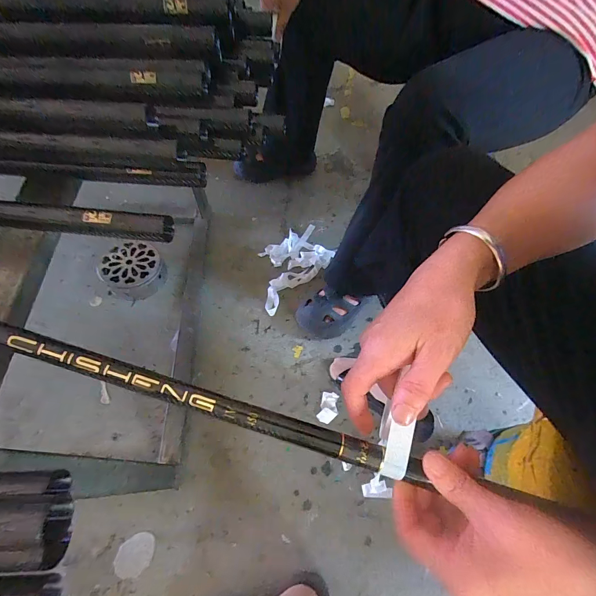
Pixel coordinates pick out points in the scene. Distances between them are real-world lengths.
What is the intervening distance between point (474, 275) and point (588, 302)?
0.231m

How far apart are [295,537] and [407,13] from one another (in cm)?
103.1

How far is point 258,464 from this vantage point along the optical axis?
0.648 meters

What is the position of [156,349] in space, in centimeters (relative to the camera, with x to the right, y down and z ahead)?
(-32.3, 11.7, 75.2)

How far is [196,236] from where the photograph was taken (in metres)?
0.861

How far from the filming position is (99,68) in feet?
0.882

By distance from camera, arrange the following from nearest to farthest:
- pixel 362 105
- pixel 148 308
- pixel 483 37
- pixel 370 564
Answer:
1. pixel 483 37
2. pixel 370 564
3. pixel 148 308
4. pixel 362 105

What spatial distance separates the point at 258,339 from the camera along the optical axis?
2.542 ft

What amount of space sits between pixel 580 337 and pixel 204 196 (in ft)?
2.680

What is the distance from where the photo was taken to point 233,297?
81.7cm

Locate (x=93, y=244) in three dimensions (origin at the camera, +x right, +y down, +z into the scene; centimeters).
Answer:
(-49.7, -12.9, 79.7)

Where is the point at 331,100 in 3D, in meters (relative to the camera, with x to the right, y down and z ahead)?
(0.129, -0.754, 1.253)

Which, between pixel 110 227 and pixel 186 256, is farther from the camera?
pixel 186 256

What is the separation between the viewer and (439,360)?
223 mm

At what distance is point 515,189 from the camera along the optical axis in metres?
0.290

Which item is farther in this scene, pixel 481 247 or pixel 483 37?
pixel 483 37

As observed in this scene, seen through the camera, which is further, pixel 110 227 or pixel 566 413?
pixel 566 413

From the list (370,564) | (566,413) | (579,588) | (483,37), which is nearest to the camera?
(579,588)

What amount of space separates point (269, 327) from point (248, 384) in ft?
0.466

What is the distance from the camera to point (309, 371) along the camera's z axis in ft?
2.430

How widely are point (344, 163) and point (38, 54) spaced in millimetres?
905

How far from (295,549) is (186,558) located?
0.629 feet

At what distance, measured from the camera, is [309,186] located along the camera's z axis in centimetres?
100.7
